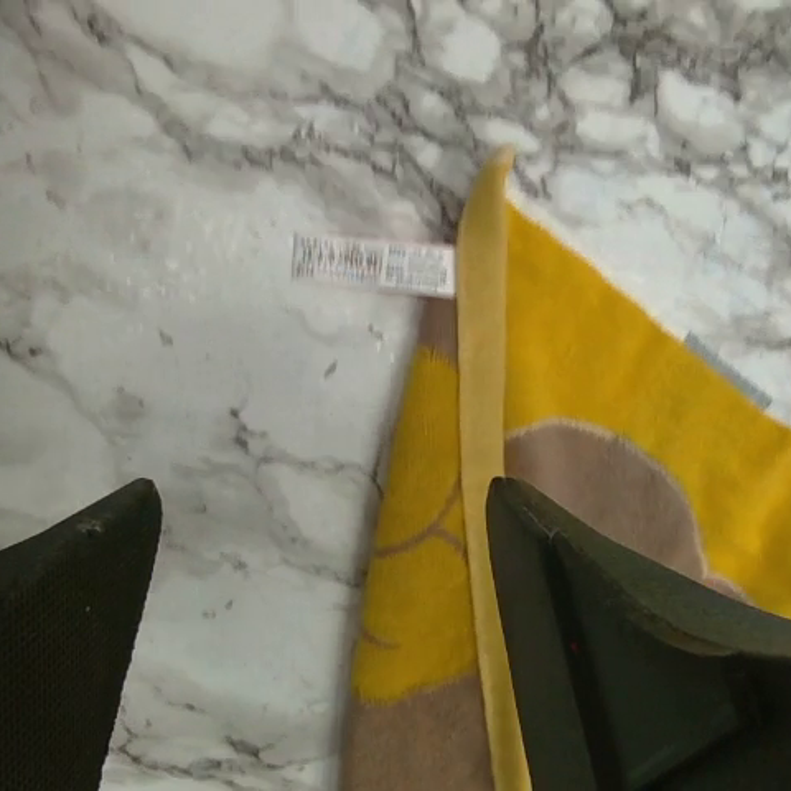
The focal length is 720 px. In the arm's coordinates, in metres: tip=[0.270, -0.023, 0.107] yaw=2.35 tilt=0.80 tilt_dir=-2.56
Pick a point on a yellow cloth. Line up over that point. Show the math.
Yellow cloth: pixel (635, 432)
Spot straight below the gripper: (276, 431)
Offset right in the picture ≈ 0.134 m
Offset up in the picture ≈ -0.003 m
Picture right, in the arm's axes = (cos(yaw), sin(yaw)) = (cos(2.35), sin(2.35)) = (-0.703, 0.711)
Picture up, in the arm's axes = (-sin(yaw), cos(yaw)) = (-0.711, -0.703)
Move = offset right × picture right + offset up × picture up = 0.134 × (-0.703, 0.711) + (-0.003) × (-0.711, -0.703) = (-0.092, 0.097) m
Target = tip + move = (0.270, -0.023) + (-0.092, 0.097) = (0.178, 0.074) m
Distance to move = √((-0.092)² + 0.097²) = 0.134 m
Already lined up (within 0.02 m)? 0.134 ≥ 0.02, so no
